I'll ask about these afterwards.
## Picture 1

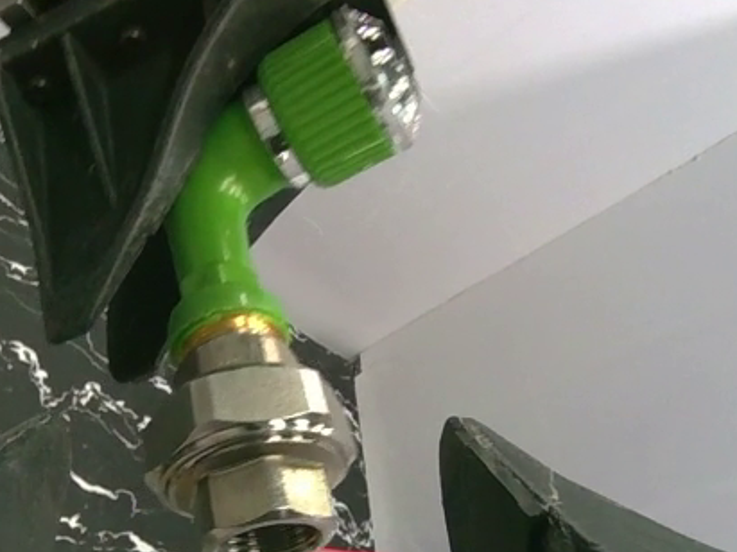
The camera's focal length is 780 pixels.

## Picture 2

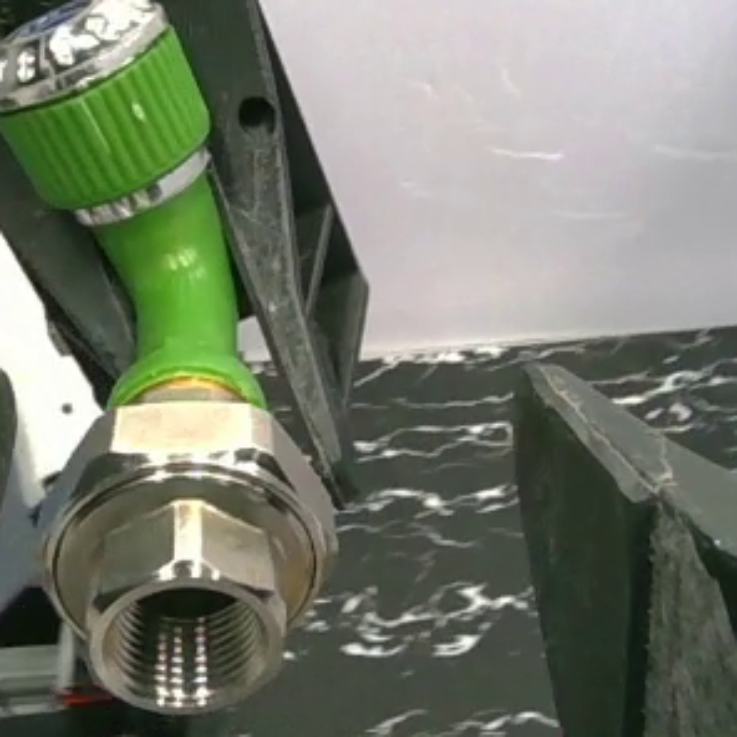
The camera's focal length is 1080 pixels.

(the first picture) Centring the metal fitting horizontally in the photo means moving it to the right.
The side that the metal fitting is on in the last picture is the left.
